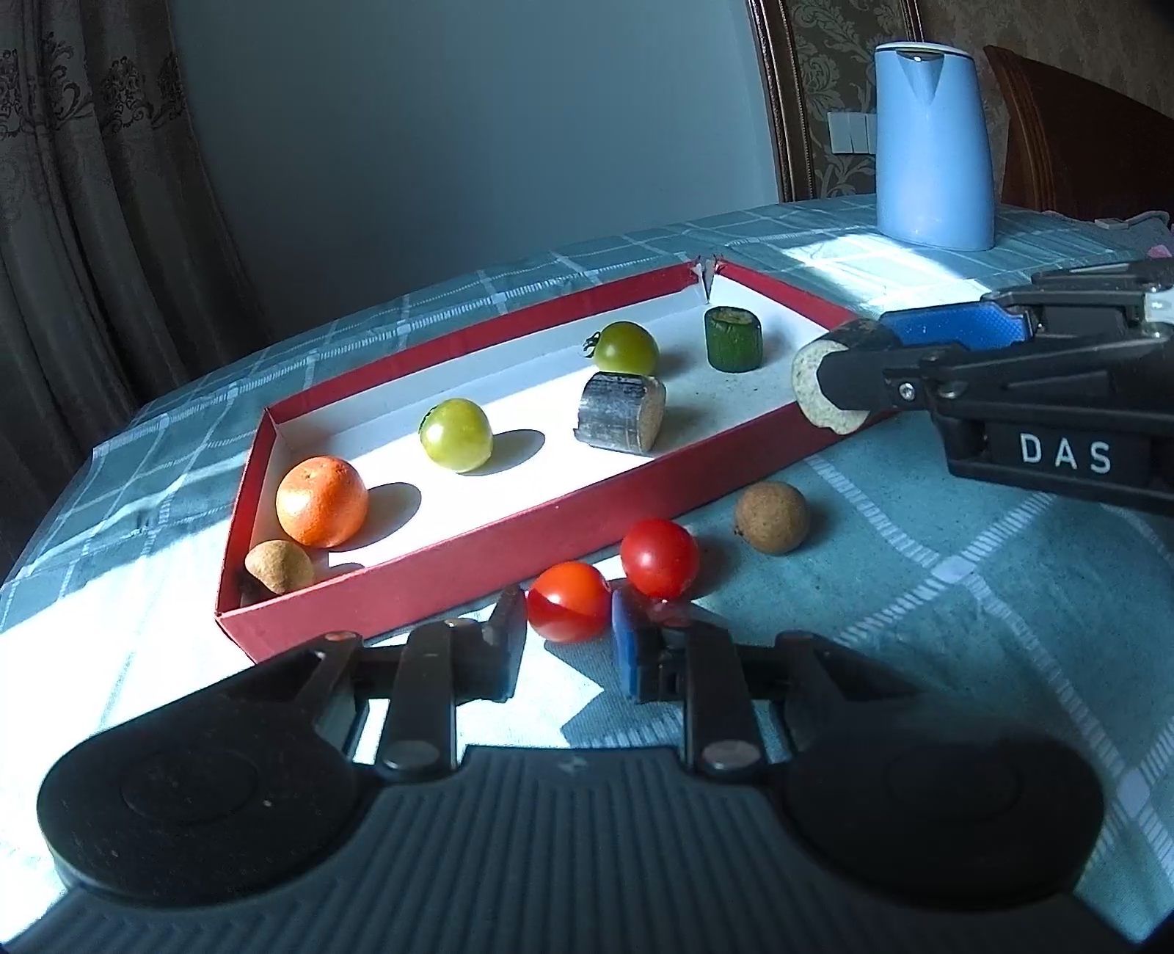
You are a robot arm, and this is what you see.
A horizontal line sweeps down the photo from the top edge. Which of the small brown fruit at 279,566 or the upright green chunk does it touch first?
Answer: the upright green chunk
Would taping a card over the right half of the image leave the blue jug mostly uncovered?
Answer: no
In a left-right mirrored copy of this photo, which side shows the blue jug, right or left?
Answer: left
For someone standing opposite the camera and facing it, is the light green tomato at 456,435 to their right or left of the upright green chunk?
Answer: right
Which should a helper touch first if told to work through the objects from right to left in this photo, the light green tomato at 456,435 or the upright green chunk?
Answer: the upright green chunk
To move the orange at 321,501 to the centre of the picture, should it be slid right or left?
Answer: right
